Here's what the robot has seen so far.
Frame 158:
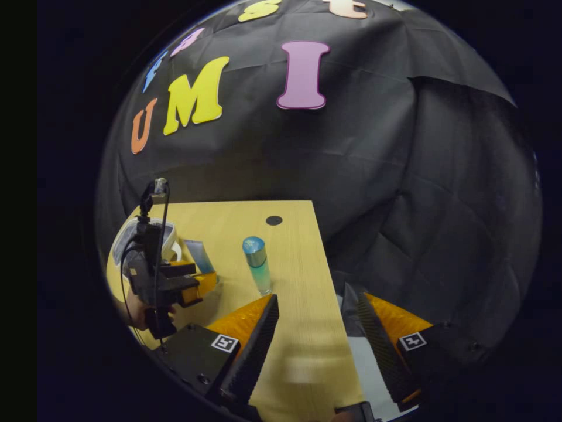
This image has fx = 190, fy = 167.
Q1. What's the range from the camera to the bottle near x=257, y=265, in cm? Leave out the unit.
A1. 28.0

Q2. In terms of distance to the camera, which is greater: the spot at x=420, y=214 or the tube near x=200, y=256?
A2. spot at x=420, y=214

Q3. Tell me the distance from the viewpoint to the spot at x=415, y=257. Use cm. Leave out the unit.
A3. 69.1

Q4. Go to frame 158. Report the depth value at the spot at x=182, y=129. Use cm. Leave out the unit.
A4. 60.7

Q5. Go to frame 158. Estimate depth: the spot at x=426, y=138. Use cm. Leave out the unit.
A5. 55.0

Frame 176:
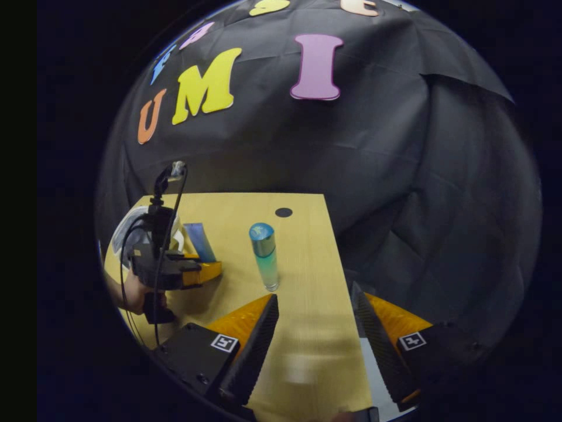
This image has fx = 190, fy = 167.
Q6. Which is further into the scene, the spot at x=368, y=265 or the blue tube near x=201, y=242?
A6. spot at x=368, y=265

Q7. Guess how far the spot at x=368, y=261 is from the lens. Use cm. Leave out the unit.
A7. 99.5

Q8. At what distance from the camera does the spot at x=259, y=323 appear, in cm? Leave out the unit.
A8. 9.6

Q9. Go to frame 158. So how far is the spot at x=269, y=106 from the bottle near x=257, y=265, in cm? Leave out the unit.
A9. 56.5

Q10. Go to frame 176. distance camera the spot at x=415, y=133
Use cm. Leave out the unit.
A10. 56.9

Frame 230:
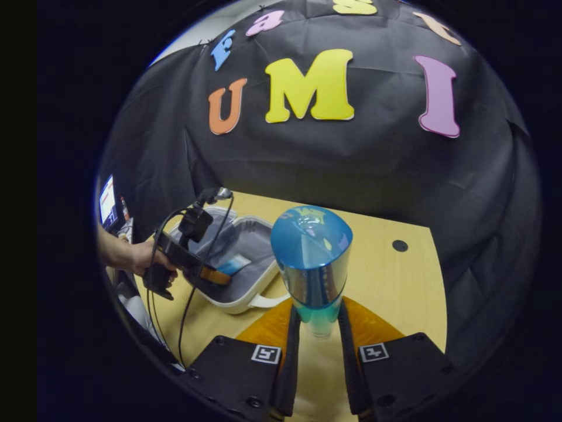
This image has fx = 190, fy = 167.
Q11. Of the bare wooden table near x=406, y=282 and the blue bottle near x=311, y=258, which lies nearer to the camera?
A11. blue bottle

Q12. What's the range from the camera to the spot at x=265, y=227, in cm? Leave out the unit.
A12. 58.6

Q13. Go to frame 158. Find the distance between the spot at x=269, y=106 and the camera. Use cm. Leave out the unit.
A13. 54.2

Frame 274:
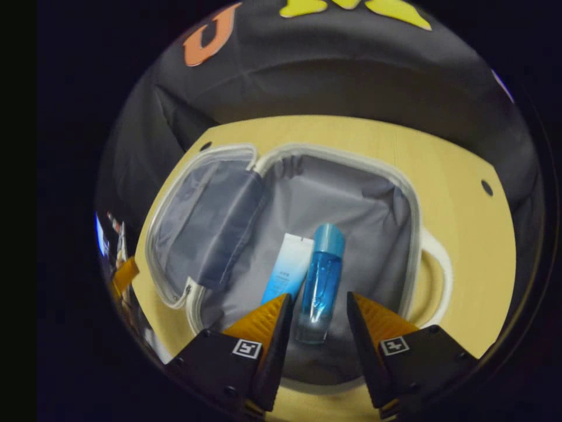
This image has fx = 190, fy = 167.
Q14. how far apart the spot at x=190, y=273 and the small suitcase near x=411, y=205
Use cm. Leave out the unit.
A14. 25.9

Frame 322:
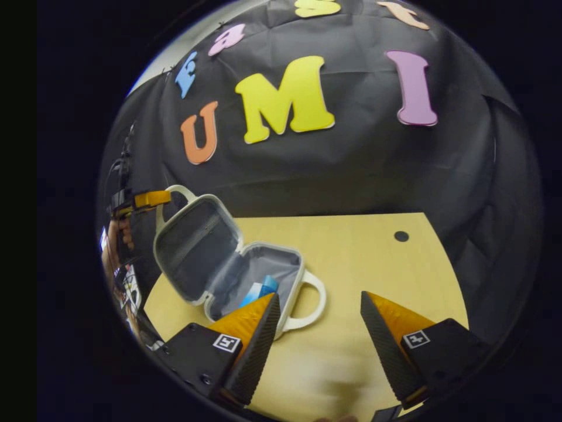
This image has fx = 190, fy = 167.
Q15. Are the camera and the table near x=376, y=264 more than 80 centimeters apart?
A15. No

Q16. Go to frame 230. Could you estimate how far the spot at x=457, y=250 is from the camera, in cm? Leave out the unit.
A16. 51.3

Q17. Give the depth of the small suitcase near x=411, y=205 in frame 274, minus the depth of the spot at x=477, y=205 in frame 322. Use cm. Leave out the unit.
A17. -31.6

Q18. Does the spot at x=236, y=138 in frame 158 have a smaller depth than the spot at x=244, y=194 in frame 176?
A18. Yes

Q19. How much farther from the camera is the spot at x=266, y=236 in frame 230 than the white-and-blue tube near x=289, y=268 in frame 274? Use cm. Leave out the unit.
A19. 39.0

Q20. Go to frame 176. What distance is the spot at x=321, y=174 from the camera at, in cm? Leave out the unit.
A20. 67.8

